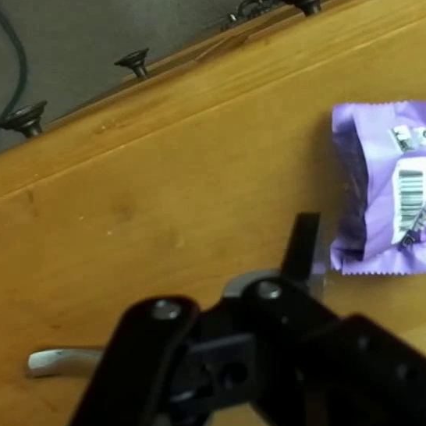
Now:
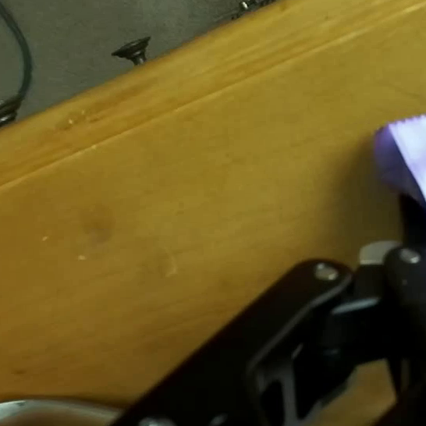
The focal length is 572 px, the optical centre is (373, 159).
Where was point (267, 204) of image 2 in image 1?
[254, 191]
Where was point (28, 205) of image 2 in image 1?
[69, 192]
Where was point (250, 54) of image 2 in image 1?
[242, 77]
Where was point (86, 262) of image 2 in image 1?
[113, 236]
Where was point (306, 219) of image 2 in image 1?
[284, 202]
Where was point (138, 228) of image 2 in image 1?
[154, 209]
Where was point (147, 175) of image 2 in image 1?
[163, 169]
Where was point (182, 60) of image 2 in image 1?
[191, 81]
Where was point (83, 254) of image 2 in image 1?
[111, 230]
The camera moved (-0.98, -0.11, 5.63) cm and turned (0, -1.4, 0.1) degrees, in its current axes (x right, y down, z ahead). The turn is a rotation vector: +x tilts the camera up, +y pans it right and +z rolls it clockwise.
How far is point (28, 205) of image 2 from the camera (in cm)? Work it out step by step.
Match in image 1: (69, 192)
Lens distortion: small
Without the rotation = (69, 192) rotated by (0, 1.4, -0.1) degrees = (87, 192)
Parallax in x = 87 - 28 = 59 px
Pixels from centre = 87 - 373 = -286 px
Depth = (focal length * move right - pixels from centre * move ahead) / parallax = (572 * (-0.98) - (-286) * 5.63) / 59 = (-560.56 - (-1610.18)) / 59 = 1049.62 / 59 = 17.8 cm
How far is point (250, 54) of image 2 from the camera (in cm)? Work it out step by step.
Match in image 1: (242, 77)
Lens distortion: small
Without the rotation = (242, 77) rotated by (0, 1.4, -0.1) degrees = (256, 78)
Parallax in y = 78 - 54 = 24 px
Pixels from centre = 78 - 159 = -81 px
Depth = (focal length * move down - pixels from centre * move ahead) / parallax = (572 * (-0.11) - (-81) * 5.63) / 24 = (-62.92 - (-456.03)) / 24 = 393.11 / 24 = 16.4 cm
